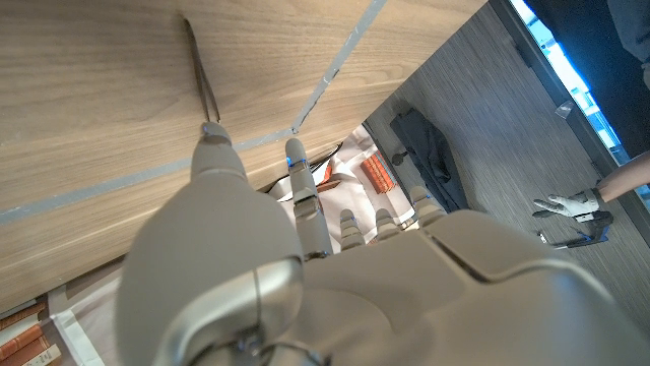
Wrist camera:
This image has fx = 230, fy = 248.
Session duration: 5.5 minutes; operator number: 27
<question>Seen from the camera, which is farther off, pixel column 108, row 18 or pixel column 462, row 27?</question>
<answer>pixel column 462, row 27</answer>
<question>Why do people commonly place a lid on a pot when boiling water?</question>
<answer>A lid retains heat, so the water boils sooner.</answer>
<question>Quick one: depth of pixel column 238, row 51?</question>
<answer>141 mm</answer>
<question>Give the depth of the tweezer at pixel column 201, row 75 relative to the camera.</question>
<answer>139 mm</answer>
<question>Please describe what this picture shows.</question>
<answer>A robotic hand reaches towards a small implement on a wooden tabletop marked with tape, while a person's gloved hand is visible at the right above a dark floor.</answer>
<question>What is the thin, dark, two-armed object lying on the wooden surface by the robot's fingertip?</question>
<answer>It appears to be a pair of tweezers.</answer>
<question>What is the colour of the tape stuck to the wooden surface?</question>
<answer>Light grey</answer>
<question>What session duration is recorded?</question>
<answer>5.5 minutes</answer>
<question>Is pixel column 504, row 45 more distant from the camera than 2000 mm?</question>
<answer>no</answer>
